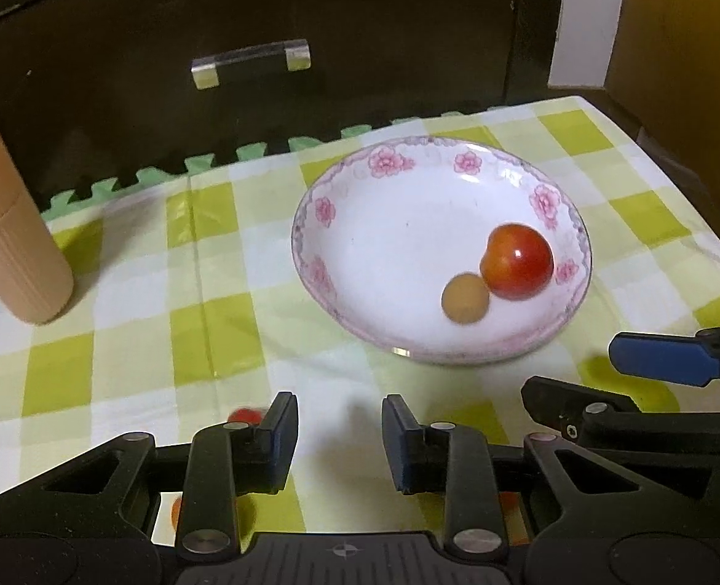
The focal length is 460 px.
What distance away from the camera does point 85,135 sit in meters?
0.328

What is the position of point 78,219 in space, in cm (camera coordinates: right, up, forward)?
(-24.0, 6.4, 33.7)

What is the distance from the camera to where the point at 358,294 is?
0.896 ft

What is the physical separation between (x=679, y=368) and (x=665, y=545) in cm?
12.4

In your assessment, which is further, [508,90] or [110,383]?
[508,90]

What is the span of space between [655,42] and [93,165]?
93.7 cm

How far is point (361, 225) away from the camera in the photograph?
0.309 m

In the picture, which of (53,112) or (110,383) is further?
(53,112)

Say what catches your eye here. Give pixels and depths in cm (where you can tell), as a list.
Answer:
- small red fruit (243, 416)
- metal handle (250, 63): 31.0 cm
- red tomato (518, 262): 24.5 cm
- small brown round fruit (463, 299): 24.7 cm

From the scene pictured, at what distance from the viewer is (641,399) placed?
23.2 cm

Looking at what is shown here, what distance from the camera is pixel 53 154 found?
0.329 meters

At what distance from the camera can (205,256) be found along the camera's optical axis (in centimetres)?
30.8

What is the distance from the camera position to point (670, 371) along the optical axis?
15.1 cm

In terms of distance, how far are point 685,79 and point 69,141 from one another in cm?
92.7

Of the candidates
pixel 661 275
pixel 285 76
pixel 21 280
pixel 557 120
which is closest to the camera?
pixel 21 280

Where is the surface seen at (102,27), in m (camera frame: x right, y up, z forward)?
(-0.192, 0.201, 0.265)

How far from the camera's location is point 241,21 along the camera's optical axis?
296 mm

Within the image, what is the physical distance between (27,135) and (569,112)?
0.501 meters
